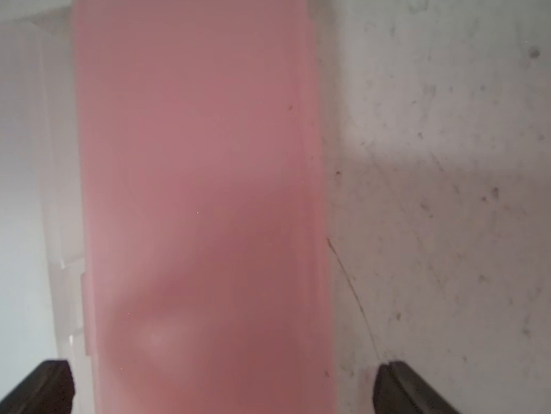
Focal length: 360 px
**Estimate the camera's range to the spot at x=348, y=188. In mm, please.**
Estimated at 115 mm.

**Depth to the pink pencil case @ x=196, y=138, please. In mm, please.**
Close to 105 mm.

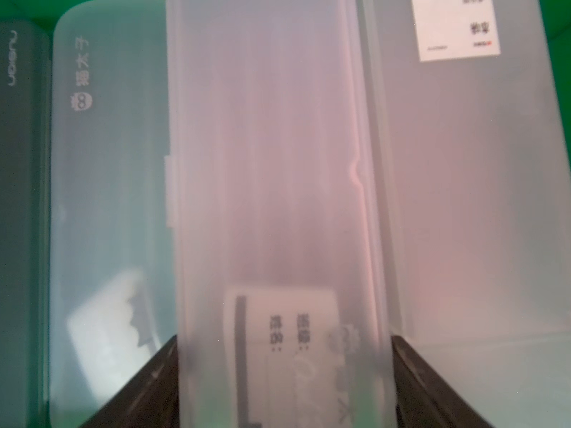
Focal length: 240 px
**Estimate the camera's range to the spot at x=463, y=213. In mm, please.**
Estimated at 105 mm.

**Depth to the spot at x=104, y=245, please. In mm, please.**
Close to 123 mm.

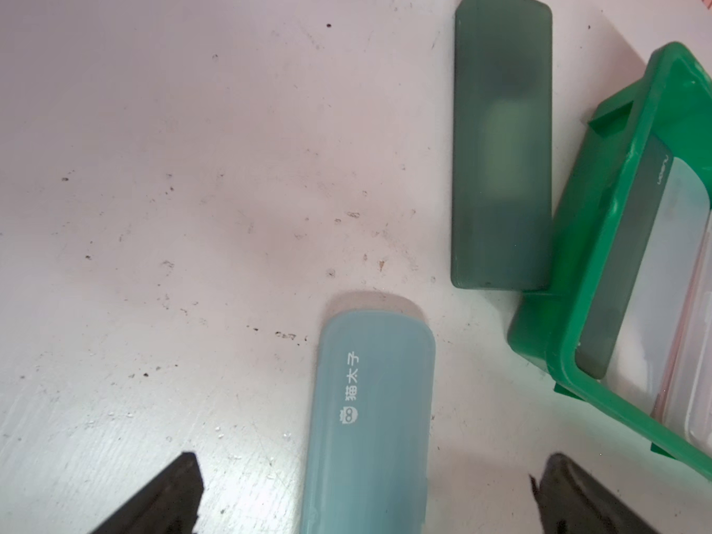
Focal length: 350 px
**Estimate the camera's range to the spot at x=412, y=342. In mm, please.**
Estimated at 213 mm.

**Depth to the spot at x=454, y=320, please. In mm, please.**
Close to 248 mm.

